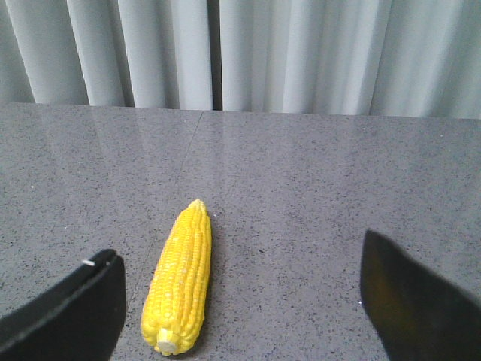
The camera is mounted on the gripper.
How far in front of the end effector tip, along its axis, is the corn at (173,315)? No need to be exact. 14 cm
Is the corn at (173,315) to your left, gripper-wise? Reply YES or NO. YES
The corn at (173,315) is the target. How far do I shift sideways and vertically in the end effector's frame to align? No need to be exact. left by 5 cm, down by 14 cm
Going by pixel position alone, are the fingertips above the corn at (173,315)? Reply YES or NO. YES
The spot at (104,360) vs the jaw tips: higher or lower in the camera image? lower
